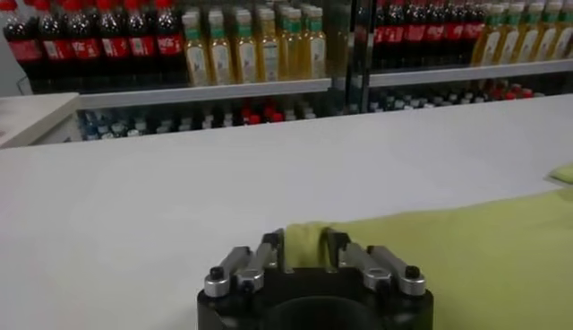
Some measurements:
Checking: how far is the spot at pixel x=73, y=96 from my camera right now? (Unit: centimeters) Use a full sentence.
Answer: The spot at pixel x=73, y=96 is at a depth of 58.8 centimeters.
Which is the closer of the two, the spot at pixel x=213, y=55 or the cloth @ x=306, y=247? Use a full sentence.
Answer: The spot at pixel x=213, y=55 and the cloth @ x=306, y=247 differ in depth, and the closer of them is the cloth @ x=306, y=247.
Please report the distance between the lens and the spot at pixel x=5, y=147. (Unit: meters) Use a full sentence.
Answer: The z-distance from the camera to the spot at pixel x=5, y=147 is 0.407 meters.
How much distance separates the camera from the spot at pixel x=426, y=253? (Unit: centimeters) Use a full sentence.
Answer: Looking through the camera, the spot at pixel x=426, y=253 is about 21.8 centimeters away.
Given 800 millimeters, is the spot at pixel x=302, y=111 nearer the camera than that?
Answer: No.
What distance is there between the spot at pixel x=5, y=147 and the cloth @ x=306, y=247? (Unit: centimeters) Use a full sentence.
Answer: Between the spot at pixel x=5, y=147 and the cloth @ x=306, y=247, the distance is 45.0 centimeters.
